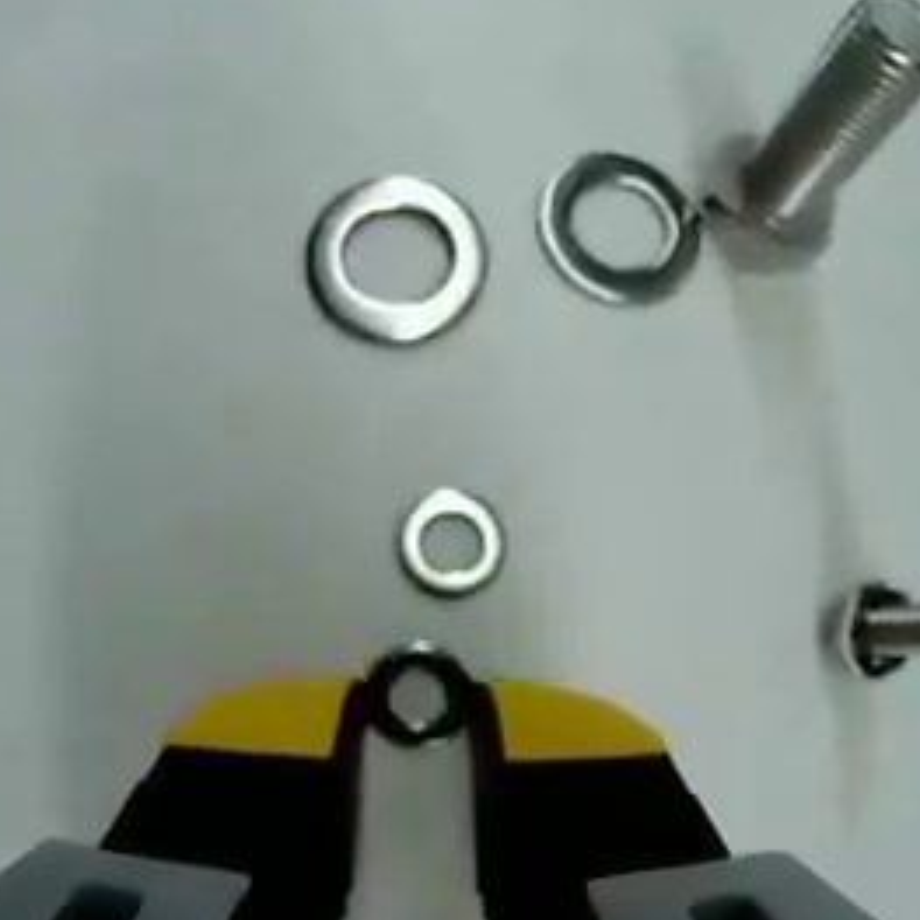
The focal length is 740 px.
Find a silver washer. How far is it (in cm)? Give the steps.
Pixel: (383, 320)
Edge pixels: (334, 320), (456, 199)
Span in the image = √((456 - 334)² + (320 - 199)²) = 172 px
True span ≈ 3.6 cm
Distance = focal length × true span / span in the image = 740 × 3.6 / 172 = 15.5 cm
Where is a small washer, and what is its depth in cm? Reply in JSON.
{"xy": [624, 285], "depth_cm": 14.3}
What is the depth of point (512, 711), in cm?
9.2
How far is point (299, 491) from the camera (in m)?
0.132
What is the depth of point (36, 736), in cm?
11.7
